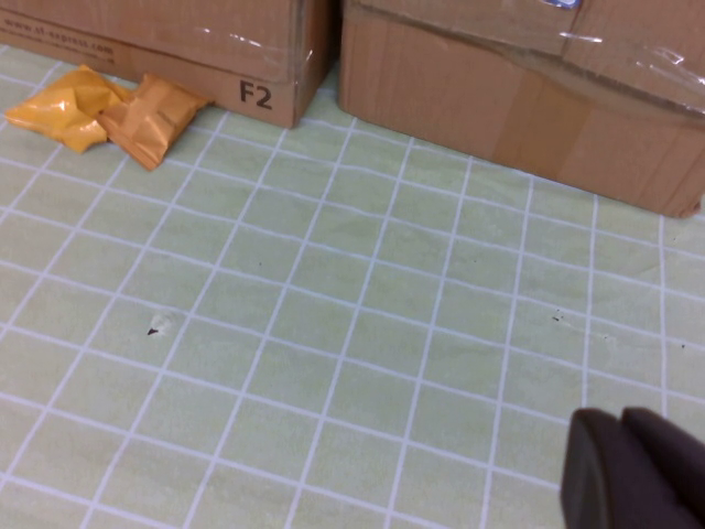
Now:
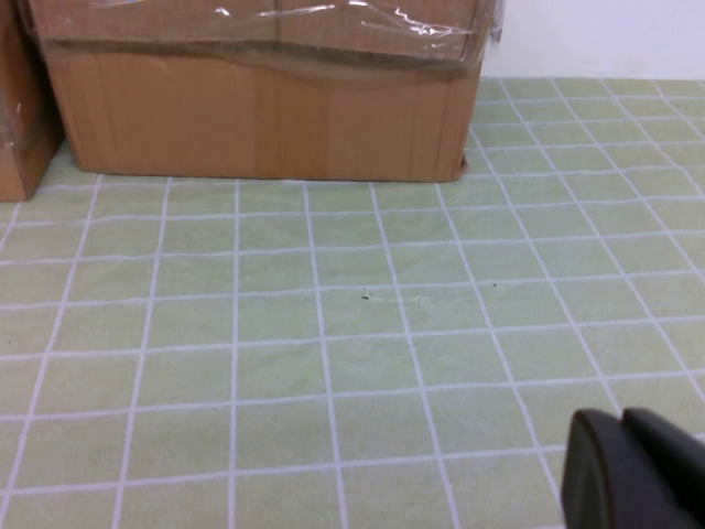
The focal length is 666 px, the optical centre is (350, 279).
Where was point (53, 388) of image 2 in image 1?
[286, 317]
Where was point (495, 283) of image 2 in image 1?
[683, 344]
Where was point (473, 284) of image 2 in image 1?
[661, 338]
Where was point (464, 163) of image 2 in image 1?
[697, 206]
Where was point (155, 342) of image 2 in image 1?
[369, 302]
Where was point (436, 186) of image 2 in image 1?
[661, 219]
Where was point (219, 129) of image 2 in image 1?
[473, 112]
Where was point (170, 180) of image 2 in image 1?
[412, 140]
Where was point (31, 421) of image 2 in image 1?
[266, 340]
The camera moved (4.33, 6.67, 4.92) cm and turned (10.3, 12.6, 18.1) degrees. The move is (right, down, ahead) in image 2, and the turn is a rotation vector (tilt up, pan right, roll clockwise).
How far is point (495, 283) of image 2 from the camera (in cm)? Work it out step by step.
Match in image 1: (683, 344)
Lens distortion: small
With the camera's turn undone = (683, 344) rotated by (-10.3, -12.6, -18.1) degrees = (543, 377)
Shift in y = 377 − 283 = 94 px
Pixels from centre = 377 − 279 = 98 px
Depth = (focal length × move down − pixels from centre × move ahead) / shift = (666 × 6.67 − 98 × 4.92) / 94 = (4442.22 − 482.16) / 94 = 3960.06 / 94 = 42.1 cm
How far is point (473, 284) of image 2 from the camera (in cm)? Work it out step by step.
Match in image 1: (661, 338)
Lens distortion: small
With the camera's turn undone = (661, 338) rotated by (-10.3, -12.6, -18.1) degrees = (524, 378)
Shift in y = 378 − 284 = 94 px
Pixels from centre = 378 − 279 = 99 px
Depth = (focal length × move down − pixels from centre × move ahead) / shift = (666 × 6.67 − 99 × 4.92) / 94 = (4442.22 − 487.08) / 94 = 3955.14 / 94 = 42.1 cm
